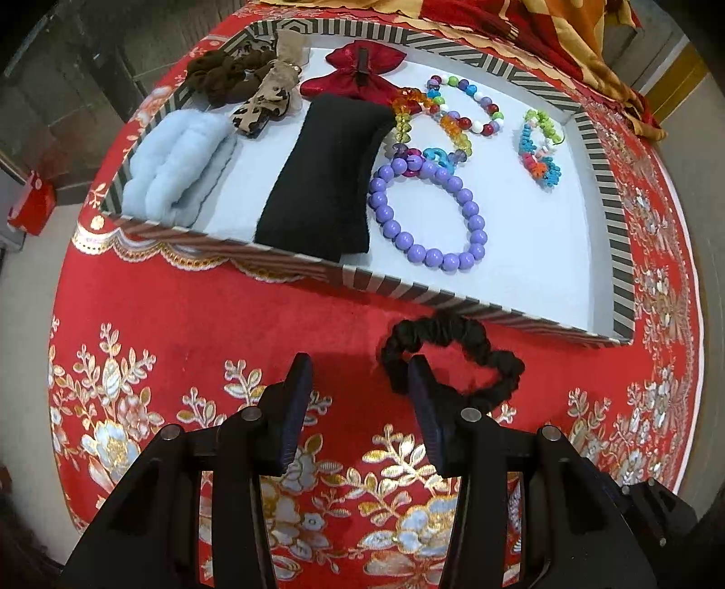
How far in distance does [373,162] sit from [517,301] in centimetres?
11.1

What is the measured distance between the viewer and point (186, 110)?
0.392 ft

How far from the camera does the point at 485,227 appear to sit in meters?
0.15

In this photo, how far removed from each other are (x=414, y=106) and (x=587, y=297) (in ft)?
0.59

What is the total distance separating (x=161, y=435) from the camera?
6.3 centimetres

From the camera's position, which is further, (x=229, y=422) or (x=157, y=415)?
(x=157, y=415)

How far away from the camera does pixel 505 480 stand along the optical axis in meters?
0.05

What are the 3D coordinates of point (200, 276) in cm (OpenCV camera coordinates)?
(-8.8, -1.1, 13.7)

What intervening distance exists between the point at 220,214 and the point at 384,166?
0.10 metres

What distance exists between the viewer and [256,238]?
0.407ft

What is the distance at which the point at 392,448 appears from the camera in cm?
12.5

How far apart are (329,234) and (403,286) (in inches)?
1.57

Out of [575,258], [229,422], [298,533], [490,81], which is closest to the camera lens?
[229,422]

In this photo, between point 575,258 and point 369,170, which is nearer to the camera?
point 369,170

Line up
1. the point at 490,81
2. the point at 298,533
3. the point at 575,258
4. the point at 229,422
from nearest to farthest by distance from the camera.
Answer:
the point at 229,422
the point at 298,533
the point at 575,258
the point at 490,81

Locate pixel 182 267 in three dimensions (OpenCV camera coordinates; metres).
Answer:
(-0.102, -0.017, 0.137)

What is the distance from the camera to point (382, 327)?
138mm

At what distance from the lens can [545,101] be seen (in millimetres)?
173

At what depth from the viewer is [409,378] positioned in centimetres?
11.7

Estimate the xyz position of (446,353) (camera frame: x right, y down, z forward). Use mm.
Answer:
(44, 29, 136)

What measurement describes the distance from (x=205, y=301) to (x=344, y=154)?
104 millimetres

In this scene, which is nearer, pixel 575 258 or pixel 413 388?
pixel 413 388

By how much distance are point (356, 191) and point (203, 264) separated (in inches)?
3.65
